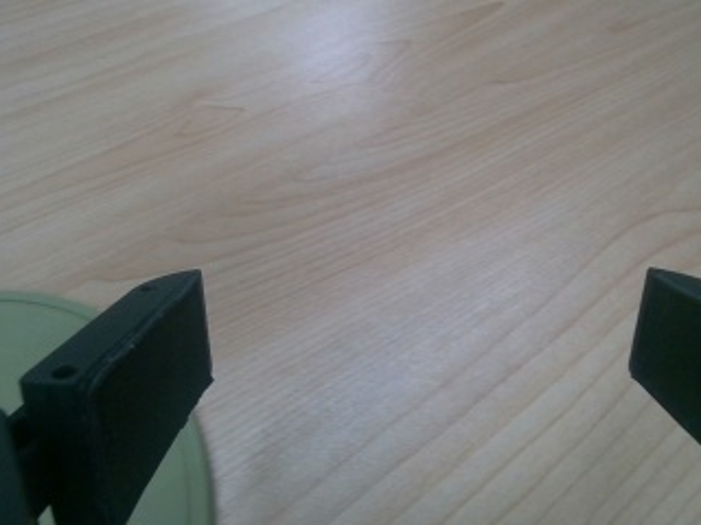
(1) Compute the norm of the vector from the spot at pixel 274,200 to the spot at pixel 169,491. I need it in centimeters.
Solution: 10.9 cm
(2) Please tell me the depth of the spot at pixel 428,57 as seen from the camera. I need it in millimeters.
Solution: 246 mm
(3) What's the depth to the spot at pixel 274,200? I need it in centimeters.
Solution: 19.4 cm
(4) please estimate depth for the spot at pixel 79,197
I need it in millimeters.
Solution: 192 mm
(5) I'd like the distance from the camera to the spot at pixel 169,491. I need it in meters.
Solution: 0.134 m
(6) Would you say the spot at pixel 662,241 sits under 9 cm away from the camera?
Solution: no
